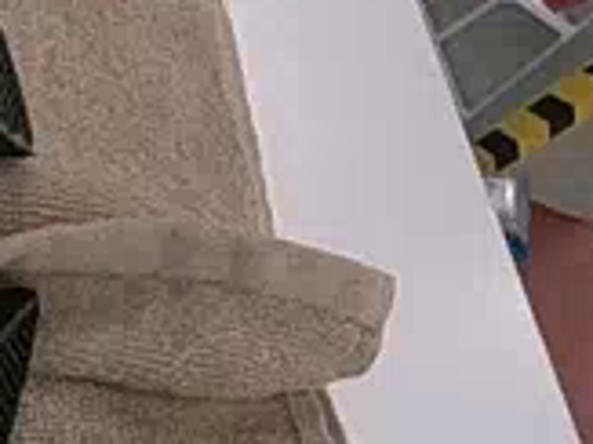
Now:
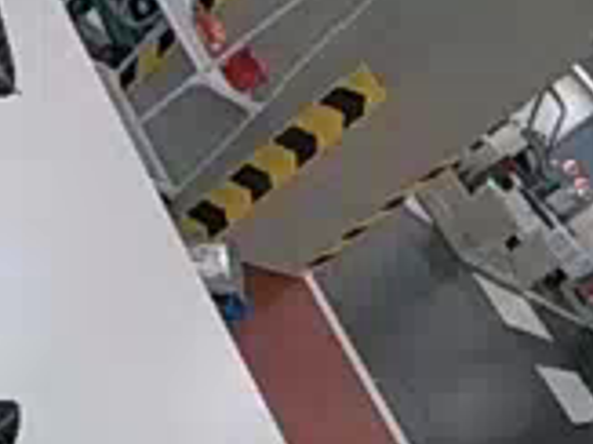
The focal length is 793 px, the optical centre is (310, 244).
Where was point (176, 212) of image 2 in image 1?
[470, 138]
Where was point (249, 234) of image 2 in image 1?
[541, 171]
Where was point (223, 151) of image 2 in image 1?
[525, 77]
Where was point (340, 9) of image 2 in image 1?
out of view
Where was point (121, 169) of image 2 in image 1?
[444, 123]
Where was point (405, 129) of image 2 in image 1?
out of view
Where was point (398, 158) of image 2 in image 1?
out of view
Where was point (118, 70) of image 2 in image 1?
out of view
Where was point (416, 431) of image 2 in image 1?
out of view
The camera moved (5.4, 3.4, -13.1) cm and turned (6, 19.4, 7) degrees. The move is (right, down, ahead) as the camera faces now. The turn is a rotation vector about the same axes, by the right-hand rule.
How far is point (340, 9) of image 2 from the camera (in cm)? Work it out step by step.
In image 1: out of view, so can't triangulate
Estimated depth ≈ 238.3 cm
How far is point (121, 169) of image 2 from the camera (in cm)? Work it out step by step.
In image 1: (444, 123)
Lens distortion: small
With the camera's turn undone = (444, 123) rotated by (-6, -19.4, -7) degrees = (163, 208)
Disparity in x = 163 − 121 = 42 px
Pixels from centre = 163 − 310 = -147 px
Depth = (focal length × move right − pixels from centre × move ahead) ÷ disparity = (793 × 5.4 − (-147) × (-13.1)) ÷ 42 = (4282.2 − 1925.7) ÷ 42 = 2356.5 ÷ 42 = 56.1 cm
